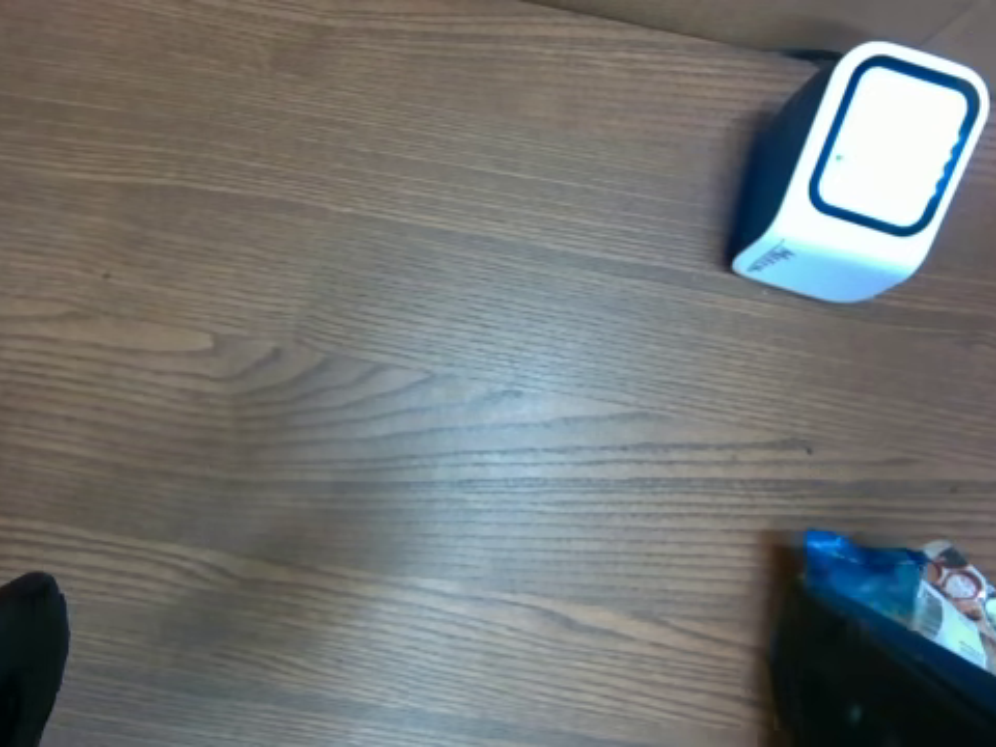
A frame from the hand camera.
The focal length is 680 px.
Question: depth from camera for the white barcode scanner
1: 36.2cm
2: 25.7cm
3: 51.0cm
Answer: 1

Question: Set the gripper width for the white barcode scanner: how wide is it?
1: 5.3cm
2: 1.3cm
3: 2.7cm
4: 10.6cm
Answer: 4

